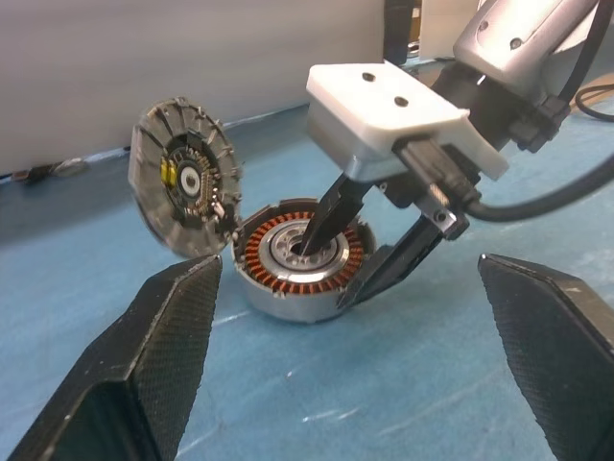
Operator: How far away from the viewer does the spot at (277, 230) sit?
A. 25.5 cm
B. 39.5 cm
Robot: A
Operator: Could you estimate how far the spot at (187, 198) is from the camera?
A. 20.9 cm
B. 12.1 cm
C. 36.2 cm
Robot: A
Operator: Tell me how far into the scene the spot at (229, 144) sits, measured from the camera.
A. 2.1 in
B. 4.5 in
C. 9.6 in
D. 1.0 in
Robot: C
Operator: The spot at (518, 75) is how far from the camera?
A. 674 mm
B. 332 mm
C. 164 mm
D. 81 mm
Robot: C
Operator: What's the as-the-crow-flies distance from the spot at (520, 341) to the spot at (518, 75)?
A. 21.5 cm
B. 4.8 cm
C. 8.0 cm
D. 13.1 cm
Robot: D
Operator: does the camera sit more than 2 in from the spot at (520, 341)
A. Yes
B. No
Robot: A
